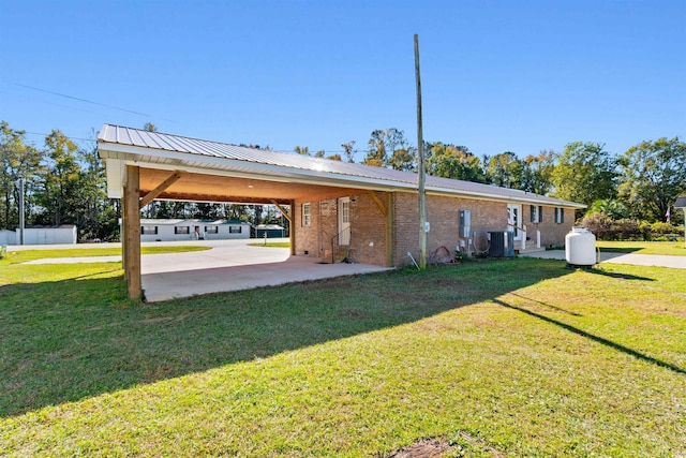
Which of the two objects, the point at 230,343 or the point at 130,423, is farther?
the point at 230,343

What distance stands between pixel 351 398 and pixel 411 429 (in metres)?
0.57

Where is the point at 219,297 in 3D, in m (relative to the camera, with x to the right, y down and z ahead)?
(-2.42, 1.34, 6.48)

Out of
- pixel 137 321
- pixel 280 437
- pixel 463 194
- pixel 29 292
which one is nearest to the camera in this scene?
pixel 280 437

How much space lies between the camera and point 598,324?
173 inches

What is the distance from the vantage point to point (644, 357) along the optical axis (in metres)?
3.34

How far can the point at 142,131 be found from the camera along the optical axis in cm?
835

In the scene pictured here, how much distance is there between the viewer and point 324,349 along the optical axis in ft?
12.3

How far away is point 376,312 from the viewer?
5.28 m

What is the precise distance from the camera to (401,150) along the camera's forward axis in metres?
40.4

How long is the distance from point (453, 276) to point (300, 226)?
8433mm

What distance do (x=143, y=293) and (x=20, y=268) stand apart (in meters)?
9.03

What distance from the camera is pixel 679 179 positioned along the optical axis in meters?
32.2

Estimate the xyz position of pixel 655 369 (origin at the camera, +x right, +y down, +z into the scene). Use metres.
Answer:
(2.88, 1.30, 3.06)

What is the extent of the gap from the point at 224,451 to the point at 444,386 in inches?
68.9

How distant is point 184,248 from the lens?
2209cm

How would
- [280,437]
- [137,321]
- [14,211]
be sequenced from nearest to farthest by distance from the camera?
1. [280,437]
2. [137,321]
3. [14,211]

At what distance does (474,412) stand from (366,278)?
6212mm

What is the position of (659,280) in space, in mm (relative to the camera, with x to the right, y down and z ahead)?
(7072, 1149, 7418)

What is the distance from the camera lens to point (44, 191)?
3712 cm

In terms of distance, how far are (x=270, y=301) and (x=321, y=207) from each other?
7994 mm

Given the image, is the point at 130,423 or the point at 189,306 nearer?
the point at 130,423

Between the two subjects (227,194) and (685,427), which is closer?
(685,427)
